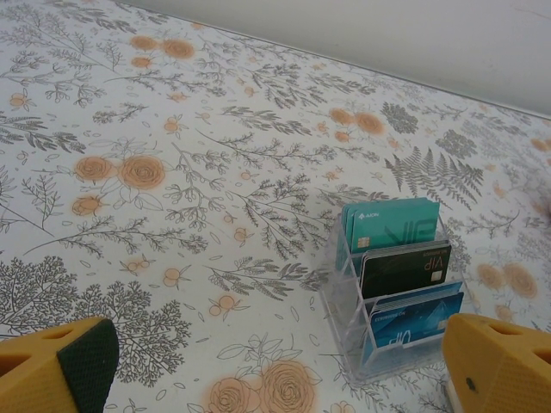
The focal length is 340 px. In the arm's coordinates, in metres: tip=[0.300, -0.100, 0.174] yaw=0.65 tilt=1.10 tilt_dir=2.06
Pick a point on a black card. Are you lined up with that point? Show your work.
Black card: pixel (400, 271)
Where the gripper would land if lowered vertically: (208, 405)
Gap right in the picture ≈ 0.133 m
Gap up in the picture ≈ 0.087 m
Picture right, in the arm's axes = (cos(yaw), sin(yaw)) = (cos(0.65), sin(0.65)) = (0.796, 0.605)
Picture up, in the arm's axes = (-sin(yaw), cos(yaw)) = (-0.605, 0.796)
Move = gap right × picture right + gap up × picture up = 0.133 × (0.796, 0.605) + 0.087 × (-0.605, 0.796) = (0.053, 0.150) m
Goal = tip + move = (0.300, -0.100) + (0.053, 0.150) = (0.353, 0.050) m
Length of the move = √(0.053² + 0.150²) = 0.159 m
Lined up (within 0.02 m)? 0.159 ≥ 0.02, so no
